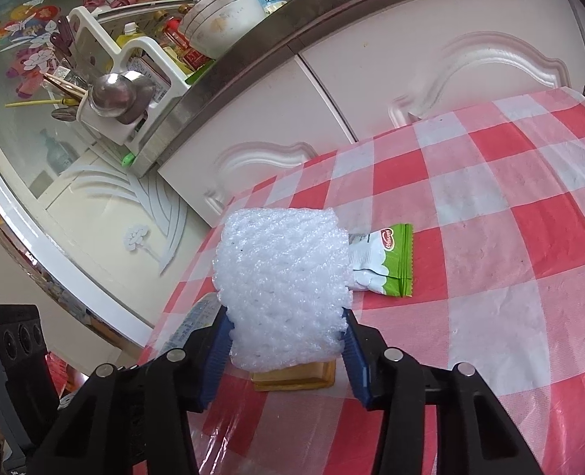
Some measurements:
In camera coordinates, the spot at pixel <449, 290> has a depth of 12 centimetres.
For the spot at pixel <312, 186> versus the spot at pixel <397, 282>, closer to the camera is the spot at pixel <397, 282>.
The spot at pixel <474, 204> sits 14 centimetres from the camera.
